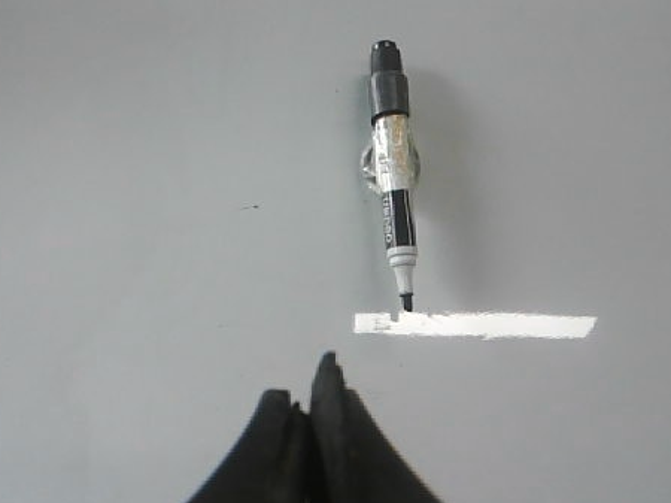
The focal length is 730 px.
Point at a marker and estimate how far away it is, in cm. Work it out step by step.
Position in the image: (394, 173)
Edge pixels: (390, 41), (390, 263)
Span in the image = 263 - 41 = 222 px
Real span ≈ 11.4 cm
Distance = focal length * real span / span in the image = 730 * 11.4 / 222 = 37.5 cm
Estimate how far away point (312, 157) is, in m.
0.378
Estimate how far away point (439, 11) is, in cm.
39.1
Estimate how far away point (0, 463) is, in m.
0.351
